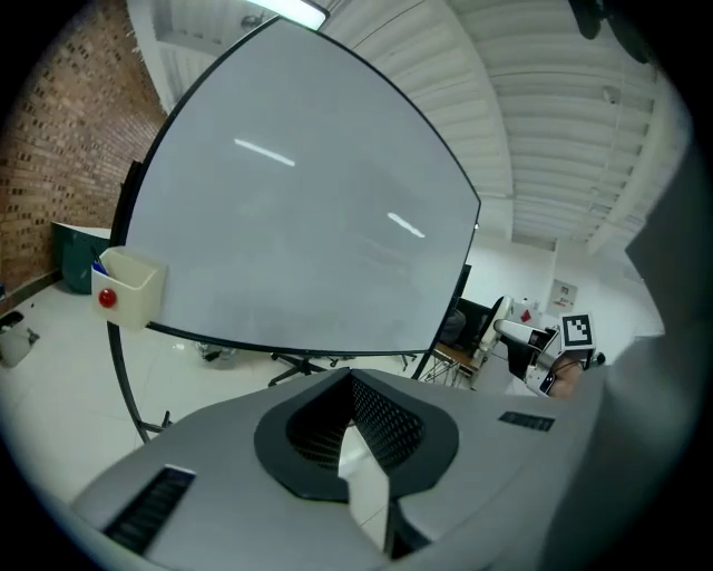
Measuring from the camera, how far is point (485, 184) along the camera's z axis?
6.444ft

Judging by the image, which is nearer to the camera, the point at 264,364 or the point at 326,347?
the point at 326,347

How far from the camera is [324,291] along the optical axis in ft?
1.47

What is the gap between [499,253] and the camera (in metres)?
2.80

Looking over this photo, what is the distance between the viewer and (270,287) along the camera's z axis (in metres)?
0.37

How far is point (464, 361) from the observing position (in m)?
1.25

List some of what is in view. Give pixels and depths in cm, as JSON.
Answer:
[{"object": "whiteboard", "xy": [300, 222], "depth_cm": 37.3}]

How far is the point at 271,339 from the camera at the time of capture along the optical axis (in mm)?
402

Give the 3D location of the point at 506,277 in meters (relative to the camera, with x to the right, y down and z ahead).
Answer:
(2.980, -0.043, 2.615)

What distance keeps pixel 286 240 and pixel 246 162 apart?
195 millimetres

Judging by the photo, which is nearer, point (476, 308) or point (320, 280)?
point (320, 280)

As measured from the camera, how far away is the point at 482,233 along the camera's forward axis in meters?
3.13

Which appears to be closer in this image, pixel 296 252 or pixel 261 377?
pixel 296 252

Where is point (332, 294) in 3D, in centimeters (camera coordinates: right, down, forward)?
(-5.7, 4.3, 46.3)

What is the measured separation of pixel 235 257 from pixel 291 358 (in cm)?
145.6

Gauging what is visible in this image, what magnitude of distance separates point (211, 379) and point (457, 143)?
3.49m

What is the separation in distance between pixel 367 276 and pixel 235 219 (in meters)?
0.37

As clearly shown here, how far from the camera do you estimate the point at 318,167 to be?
0.36m
